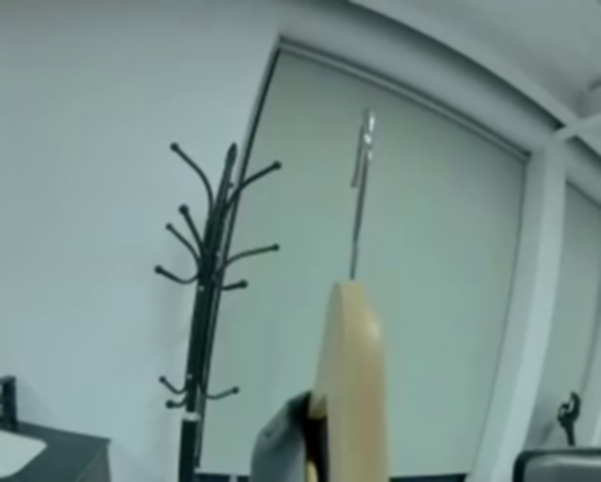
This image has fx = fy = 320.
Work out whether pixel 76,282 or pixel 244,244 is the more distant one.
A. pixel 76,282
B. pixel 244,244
B
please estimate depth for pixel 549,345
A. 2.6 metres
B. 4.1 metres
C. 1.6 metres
C
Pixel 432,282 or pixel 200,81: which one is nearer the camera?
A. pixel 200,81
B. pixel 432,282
A
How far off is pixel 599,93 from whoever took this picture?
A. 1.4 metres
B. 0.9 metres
A
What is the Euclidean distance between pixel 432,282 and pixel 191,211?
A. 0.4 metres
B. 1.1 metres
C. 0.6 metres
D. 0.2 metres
B
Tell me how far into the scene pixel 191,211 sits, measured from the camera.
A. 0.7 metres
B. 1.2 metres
B
